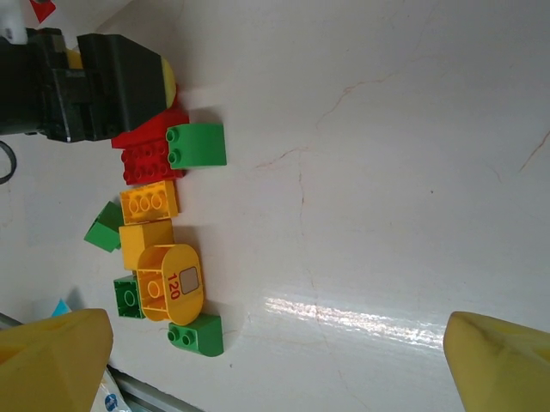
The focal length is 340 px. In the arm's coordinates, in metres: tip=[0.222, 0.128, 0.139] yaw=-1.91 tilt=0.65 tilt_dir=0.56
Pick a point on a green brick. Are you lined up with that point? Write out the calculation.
Green brick: pixel (126, 291)
Where the gripper would land if it went straight down: (386, 248)
Offset right in the picture ≈ -0.197 m
Offset up in the picture ≈ -0.052 m
Picture right, in the arm's axes = (cos(yaw), sin(yaw)) = (cos(-1.91), sin(-1.91)) = (-0.333, -0.943)
Picture up, in the arm's axes = (-sin(yaw), cos(yaw)) = (0.943, -0.333)
Move = offset right × picture right + offset up × picture up = -0.197 × (-0.333, -0.943) + (-0.052) × (0.943, -0.333) = (0.017, 0.203) m
Goal = tip + move = (0.222, 0.128) + (0.017, 0.203) = (0.239, 0.331) m
Distance to move = √(0.017² + 0.203²) = 0.204 m
Lined up (within 0.02 m)? 0.204 ≥ 0.02, so no
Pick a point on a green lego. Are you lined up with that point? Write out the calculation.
Green lego: pixel (201, 336)
Where the gripper would land if it went straight down: (386, 248)
Offset right in the picture ≈ -0.130 m
Offset up in the picture ≈ -0.080 m
Picture right, in the arm's axes = (cos(yaw), sin(yaw)) = (cos(-1.91), sin(-1.91)) = (-0.333, -0.943)
Picture up, in the arm's axes = (-sin(yaw), cos(yaw)) = (0.943, -0.333)
Move = offset right × picture right + offset up × picture up = -0.130 × (-0.333, -0.943) + (-0.080) × (0.943, -0.333) = (-0.032, 0.149) m
Goal = tip + move = (0.222, 0.128) + (-0.032, 0.149) = (0.190, 0.277) m
Distance to move = √((-0.032)² + 0.149²) = 0.152 m
Lined up (within 0.02 m)? 0.152 ≥ 0.02, so no
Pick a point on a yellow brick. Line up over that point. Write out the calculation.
Yellow brick: pixel (136, 236)
Where the gripper would land if it went straight down: (386, 248)
Offset right in the picture ≈ -0.195 m
Offset up in the picture ≈ -0.007 m (as if seen from straight overhead; perspective puts the point's pixel above the landing spot)
Picture right, in the arm's axes = (cos(yaw), sin(yaw)) = (cos(-1.91), sin(-1.91)) = (-0.333, -0.943)
Picture up, in the arm's axes = (-sin(yaw), cos(yaw)) = (0.943, -0.333)
Move = offset right × picture right + offset up × picture up = -0.195 × (-0.333, -0.943) + (-0.007) × (0.943, -0.333) = (0.058, 0.186) m
Goal = tip + move = (0.222, 0.128) + (0.058, 0.186) = (0.280, 0.314) m
Distance to move = √(0.058² + 0.186²) = 0.195 m
Lined up already (within 0.02 m)? 0.195 ≥ 0.02, so no
